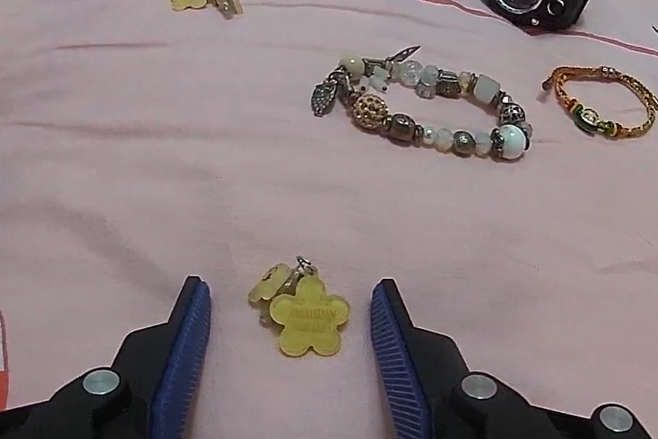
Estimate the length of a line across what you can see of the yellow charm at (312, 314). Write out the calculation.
Real size ≈ 1.9 cm
Opposite edges: (271, 316), (349, 314)
Apparent size = √((349 − 271)² + (316 − 314)²) = 78 px
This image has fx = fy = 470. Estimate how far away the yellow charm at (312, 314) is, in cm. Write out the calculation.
Distance from the camera = focal length × real size / apparent size = 470 × 1.9 / 78 = 11.4 cm
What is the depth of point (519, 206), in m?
0.138
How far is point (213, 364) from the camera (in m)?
0.105
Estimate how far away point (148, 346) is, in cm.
9.1
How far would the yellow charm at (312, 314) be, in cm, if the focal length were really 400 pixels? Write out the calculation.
Distance from the camera = focal length × real size / apparent size = 400 × 1.9 / 78 = 9.7 cm
